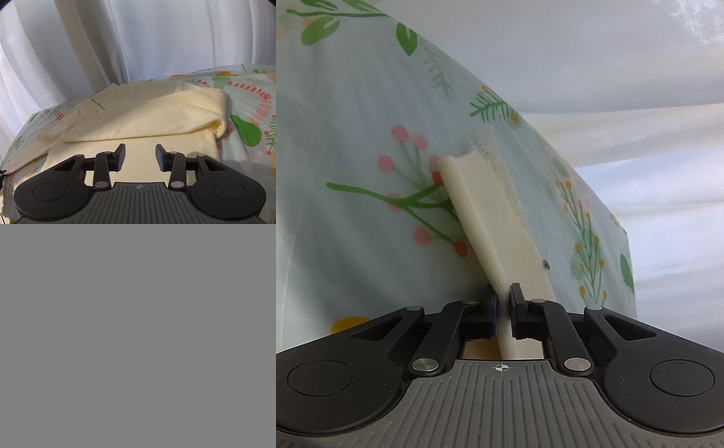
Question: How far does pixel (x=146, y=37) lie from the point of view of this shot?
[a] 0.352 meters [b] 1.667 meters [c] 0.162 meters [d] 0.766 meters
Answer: a

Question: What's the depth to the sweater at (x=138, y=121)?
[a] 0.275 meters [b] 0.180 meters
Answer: a

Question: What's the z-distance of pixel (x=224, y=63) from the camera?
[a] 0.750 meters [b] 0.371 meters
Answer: b

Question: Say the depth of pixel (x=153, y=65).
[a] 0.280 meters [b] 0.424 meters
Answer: b

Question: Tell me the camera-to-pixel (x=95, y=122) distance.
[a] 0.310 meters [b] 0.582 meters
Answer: a

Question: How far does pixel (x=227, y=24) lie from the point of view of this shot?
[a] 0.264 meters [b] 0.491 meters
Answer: a

